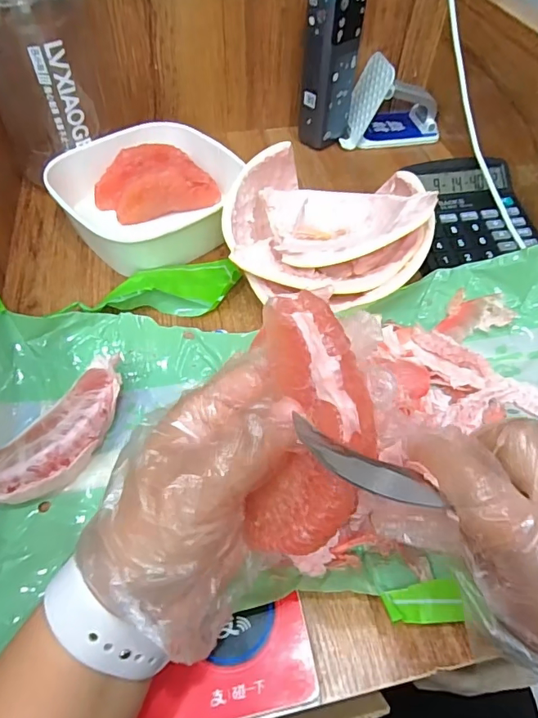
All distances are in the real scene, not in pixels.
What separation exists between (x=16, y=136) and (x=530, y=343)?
52.9 centimetres

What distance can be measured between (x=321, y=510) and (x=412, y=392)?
15.7 cm

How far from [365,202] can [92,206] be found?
0.278m

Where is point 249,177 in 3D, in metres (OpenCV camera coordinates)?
(-0.017, -0.159, 0.404)

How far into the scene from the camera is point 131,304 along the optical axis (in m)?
0.393

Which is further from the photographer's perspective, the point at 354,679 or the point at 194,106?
the point at 194,106

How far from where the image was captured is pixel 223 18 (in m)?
0.494

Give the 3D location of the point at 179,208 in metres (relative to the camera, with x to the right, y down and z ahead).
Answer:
(-0.091, -0.153, 0.470)

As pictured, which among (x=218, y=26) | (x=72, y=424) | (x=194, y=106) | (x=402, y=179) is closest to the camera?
(x=72, y=424)

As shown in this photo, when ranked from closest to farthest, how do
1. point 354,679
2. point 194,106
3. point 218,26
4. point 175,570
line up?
1. point 175,570
2. point 354,679
3. point 218,26
4. point 194,106

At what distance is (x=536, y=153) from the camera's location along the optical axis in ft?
1.430

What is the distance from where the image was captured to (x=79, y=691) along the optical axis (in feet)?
0.573

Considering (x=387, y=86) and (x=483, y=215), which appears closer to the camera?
(x=483, y=215)

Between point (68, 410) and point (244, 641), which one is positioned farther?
point (68, 410)

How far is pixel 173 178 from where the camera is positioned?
446 millimetres

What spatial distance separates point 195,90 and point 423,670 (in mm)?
595

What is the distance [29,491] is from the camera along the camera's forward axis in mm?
283

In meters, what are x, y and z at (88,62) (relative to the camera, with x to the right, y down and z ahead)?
(-0.173, -0.284, 0.443)

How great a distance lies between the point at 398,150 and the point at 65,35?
1.229 feet

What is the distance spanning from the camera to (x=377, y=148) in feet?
1.865

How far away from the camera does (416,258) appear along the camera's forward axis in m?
0.374

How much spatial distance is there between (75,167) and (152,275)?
17.1cm

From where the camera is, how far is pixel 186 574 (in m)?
0.165
